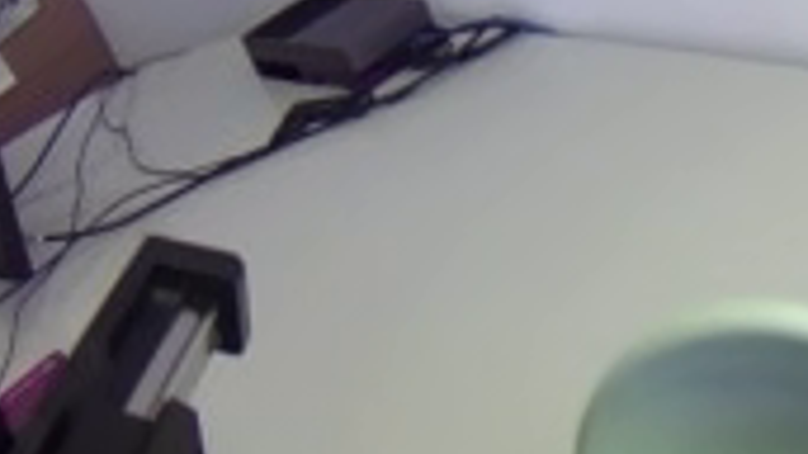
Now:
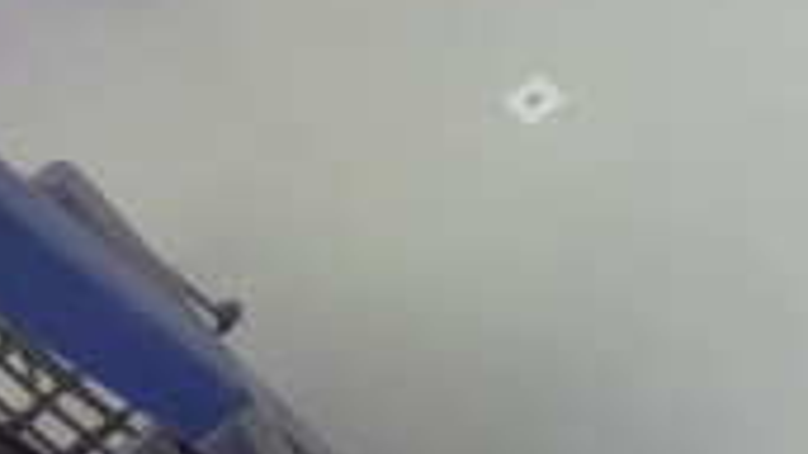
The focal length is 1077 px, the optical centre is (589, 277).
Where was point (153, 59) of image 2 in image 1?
out of view
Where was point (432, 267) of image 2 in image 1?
out of view
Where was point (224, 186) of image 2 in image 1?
out of view
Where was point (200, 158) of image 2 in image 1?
out of view
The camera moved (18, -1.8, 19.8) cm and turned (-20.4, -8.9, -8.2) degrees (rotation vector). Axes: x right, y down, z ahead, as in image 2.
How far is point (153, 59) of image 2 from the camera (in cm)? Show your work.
In image 1: out of view, so can't triangulate
Depth ≈ 42.5 cm
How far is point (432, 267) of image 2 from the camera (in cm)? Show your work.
In image 1: out of view, so can't triangulate
Depth ≈ 30.3 cm
